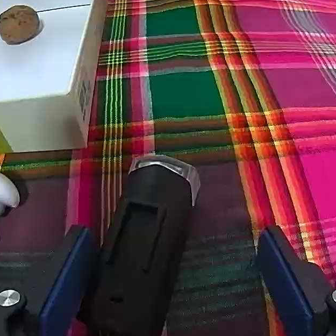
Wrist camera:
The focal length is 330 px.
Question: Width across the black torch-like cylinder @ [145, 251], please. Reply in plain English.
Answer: Just about 27mm.

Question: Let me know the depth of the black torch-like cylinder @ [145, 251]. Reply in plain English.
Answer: 104mm, roughly.

